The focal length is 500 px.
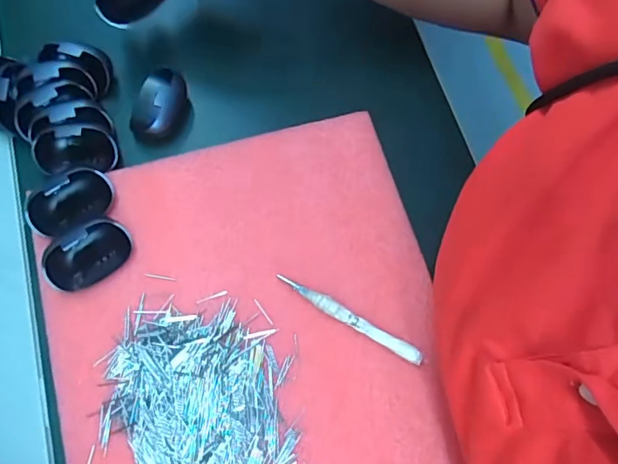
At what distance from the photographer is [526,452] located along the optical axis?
0.723 ft

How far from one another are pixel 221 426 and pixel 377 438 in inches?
3.96

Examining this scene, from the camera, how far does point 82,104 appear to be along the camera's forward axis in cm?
37.4

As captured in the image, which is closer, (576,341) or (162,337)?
(576,341)

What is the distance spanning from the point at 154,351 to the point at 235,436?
2.99 inches

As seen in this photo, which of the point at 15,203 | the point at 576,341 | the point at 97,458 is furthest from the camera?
the point at 15,203

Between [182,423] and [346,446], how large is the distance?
0.105 meters

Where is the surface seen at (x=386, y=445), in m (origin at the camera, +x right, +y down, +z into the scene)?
(0.050, 0.137, 0.323)

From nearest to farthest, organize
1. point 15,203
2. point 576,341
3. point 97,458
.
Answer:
point 576,341, point 97,458, point 15,203

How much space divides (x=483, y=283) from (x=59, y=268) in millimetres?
269

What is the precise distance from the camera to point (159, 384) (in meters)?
0.323

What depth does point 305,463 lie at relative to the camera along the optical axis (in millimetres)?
318

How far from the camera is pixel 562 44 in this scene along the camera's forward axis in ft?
0.711

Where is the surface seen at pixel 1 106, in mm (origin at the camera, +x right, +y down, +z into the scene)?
(-226, -92, 370)

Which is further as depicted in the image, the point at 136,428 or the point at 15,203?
the point at 15,203

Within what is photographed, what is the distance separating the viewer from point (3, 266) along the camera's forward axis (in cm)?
36.2

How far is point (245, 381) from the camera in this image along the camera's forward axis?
0.330 m

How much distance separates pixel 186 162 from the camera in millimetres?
382

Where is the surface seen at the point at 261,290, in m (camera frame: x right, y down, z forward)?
(-0.034, 0.041, 0.354)

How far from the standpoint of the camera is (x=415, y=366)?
1.113 feet

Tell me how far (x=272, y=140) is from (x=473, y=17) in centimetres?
18.5

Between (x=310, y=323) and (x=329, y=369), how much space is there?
1.31 inches

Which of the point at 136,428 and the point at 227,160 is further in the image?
the point at 227,160
